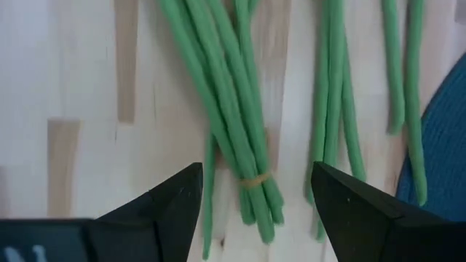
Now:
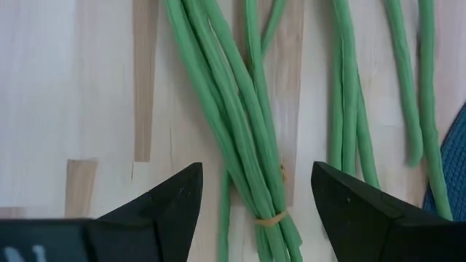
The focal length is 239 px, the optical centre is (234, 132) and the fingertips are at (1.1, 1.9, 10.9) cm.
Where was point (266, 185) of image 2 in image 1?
[251, 150]
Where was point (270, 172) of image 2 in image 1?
[255, 139]
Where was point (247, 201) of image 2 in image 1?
[232, 166]
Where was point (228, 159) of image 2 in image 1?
[214, 124]
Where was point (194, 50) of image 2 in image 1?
[180, 10]
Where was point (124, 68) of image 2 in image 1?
[105, 24]
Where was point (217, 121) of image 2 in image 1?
[203, 86]
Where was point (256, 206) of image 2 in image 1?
[240, 167]
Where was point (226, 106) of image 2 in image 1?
[213, 73]
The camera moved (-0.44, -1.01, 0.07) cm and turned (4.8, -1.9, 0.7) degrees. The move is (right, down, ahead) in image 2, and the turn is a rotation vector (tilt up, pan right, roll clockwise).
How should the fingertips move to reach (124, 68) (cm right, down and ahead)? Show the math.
Same point in image 1: (105, 24)
Lens distortion: small
Without the rotation = (105, 24) rotated by (-4.8, 1.9, -0.7) degrees = (118, 50)
Shift in y = 50 - 68 = -18 px
Pixels from centre = 50 - 132 = -82 px
Depth = (focal length * move down - pixels from centre * move ahead) / shift = (239 * (-1.01) - (-82) * 0.07) / (-18) = (-241.39 - (-5.74)) / (-18) = -235.65 / (-18) = 13.1 cm
Right of the camera = (x - centre x) * depth / focal length = (124 - 234) * 13.1 / 239 = -6.0 cm
Down from the camera = (y - centre y) * depth / focal length = (68 - 132) * 13.1 / 239 = -3.5 cm
From the fingertips = (right, down, depth) - fingertips = (-6.0, -3.5, 13.1) - (1.1, 1.9, 10.9) = (-7.1, -5.4, 2.2) cm
Between the fingers? no
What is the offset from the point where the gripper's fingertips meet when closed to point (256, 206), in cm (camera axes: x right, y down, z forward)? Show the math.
Same point in image 1: (240, 167)
Lens distortion: small
Without the rotation = (240, 167) rotated by (-4.8, 1.9, -0.7) degrees = (249, 188)
Shift in y = 188 - 206 = -18 px
Pixels from centre = 188 - 132 = 56 px
Depth = (focal length * move down - pixels from centre * move ahead) / shift = (239 * (-1.01) - 56 * 0.07) / (-18) = (-241.39 - 3.92) / (-18) = -245.31 / (-18) = 13.6 cm
Right of the camera = (x - centre x) * depth / focal length = (256 - 234) * 13.6 / 239 = 1.3 cm
Down from the camera = (y - centre y) * depth / focal length = (206 - 132) * 13.6 / 239 = 4.2 cm
From the fingertips = (right, down, depth) - fingertips = (1.3, 4.2, 13.6) - (1.1, 1.9, 10.9) = (0.2, 2.3, 2.7) cm
Between the fingers? no
